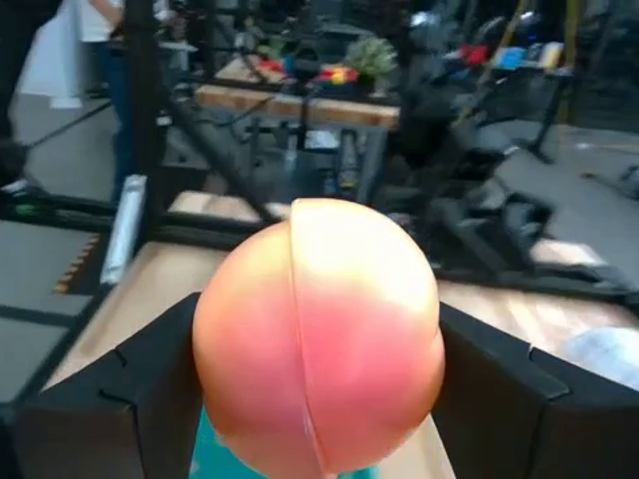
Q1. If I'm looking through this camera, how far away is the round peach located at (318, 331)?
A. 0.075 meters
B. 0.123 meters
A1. A

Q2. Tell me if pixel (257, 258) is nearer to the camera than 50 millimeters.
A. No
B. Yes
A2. A

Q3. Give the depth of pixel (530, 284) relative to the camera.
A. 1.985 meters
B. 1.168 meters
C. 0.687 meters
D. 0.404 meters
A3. C

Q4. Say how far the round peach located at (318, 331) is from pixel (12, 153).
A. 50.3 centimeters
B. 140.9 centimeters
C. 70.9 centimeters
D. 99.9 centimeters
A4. C

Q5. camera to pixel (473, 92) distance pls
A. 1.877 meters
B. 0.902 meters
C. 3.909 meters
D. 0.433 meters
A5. D

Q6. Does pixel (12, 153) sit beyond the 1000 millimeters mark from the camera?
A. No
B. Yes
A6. A

